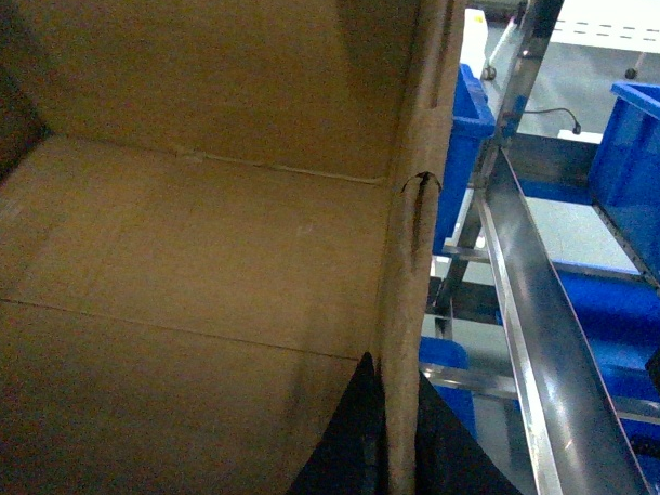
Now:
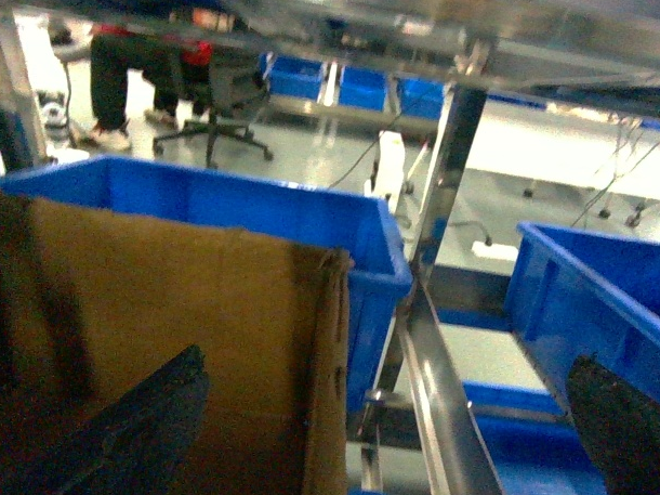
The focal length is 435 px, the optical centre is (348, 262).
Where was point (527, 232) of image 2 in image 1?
[622, 90]
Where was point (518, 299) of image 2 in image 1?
[604, 170]
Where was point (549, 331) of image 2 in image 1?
[635, 201]
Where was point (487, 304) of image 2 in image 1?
[569, 175]
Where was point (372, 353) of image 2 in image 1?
[454, 199]
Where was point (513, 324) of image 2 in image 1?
[595, 197]
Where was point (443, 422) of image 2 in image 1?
[517, 268]
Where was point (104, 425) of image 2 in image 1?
on the gripper
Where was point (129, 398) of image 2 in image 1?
on the gripper
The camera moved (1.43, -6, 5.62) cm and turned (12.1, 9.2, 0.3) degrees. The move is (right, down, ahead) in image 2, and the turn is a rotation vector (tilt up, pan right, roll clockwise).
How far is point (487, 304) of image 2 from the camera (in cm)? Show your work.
Match in image 1: (569, 175)
Lens distortion: small
With the camera's turn undone = (569, 175) rotated by (-12.1, -9.2, -0.3) degrees = (484, 270)
Parallax in y = 270 - 304 = -34 px
Pixels from centre = 270 - 262 = 8 px
Depth = (focal length * move down - pixels from centre * move ahead) / parallax = (435 * (-6) - 8 * 5.62) / (-34) = (-2610 - 44.96) / (-34) = -2654.96 / (-34) = 78.1 cm
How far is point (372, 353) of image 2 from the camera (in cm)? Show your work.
Match in image 1: (454, 199)
Lens distortion: small
With the camera's turn undone = (454, 199) rotated by (-12.1, -9.2, -0.3) degrees = (381, 292)
Parallax in y = 292 - 353 = -61 px
Pixels from centre = 292 - 262 = 30 px
Depth = (focal length * move down - pixels from centre * move ahead) / parallax = (435 * (-6) - 30 * 5.62) / (-61) = (-2610 - 168.6) / (-61) = -2778.6 / (-61) = 45.6 cm
